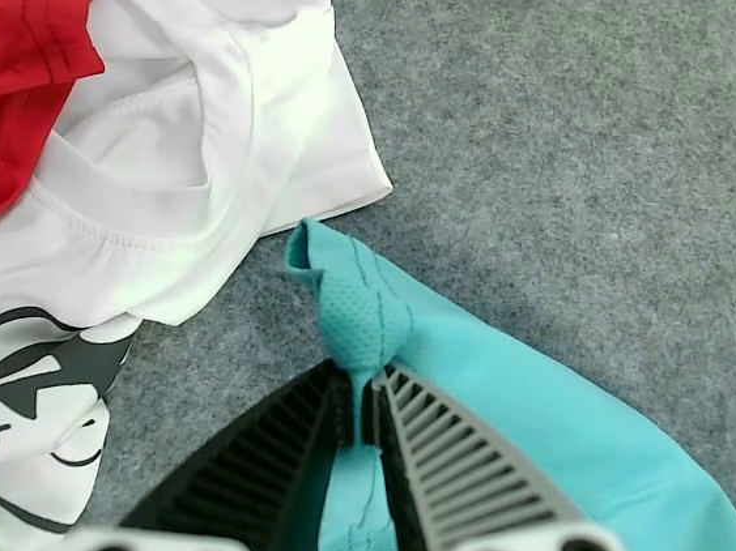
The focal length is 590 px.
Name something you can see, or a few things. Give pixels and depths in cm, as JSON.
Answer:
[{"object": "white shirt", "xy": [165, 204], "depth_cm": 19.4}, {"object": "red shirt", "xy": [20, 60], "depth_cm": 17.6}]

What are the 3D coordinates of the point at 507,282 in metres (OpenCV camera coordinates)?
(0.054, 0.003, 0.227)

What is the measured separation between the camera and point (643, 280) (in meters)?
0.238

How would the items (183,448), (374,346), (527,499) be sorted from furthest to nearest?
1. (183,448)
2. (374,346)
3. (527,499)

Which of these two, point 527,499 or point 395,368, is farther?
point 395,368

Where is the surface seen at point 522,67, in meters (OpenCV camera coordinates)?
(0.064, -0.086, 0.246)

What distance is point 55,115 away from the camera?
0.184m

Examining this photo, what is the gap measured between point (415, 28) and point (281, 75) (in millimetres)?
61

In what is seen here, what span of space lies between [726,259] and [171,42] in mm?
234

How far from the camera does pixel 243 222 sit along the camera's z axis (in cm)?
21.3

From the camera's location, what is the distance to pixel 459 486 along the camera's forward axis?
0.090m

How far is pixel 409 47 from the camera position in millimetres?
241

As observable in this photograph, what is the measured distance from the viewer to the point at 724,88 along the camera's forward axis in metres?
0.257

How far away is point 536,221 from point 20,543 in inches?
8.17

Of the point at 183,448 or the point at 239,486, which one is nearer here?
the point at 239,486

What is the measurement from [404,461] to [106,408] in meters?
0.142

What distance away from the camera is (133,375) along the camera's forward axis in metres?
0.209

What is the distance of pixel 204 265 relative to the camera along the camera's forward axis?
8.07 inches
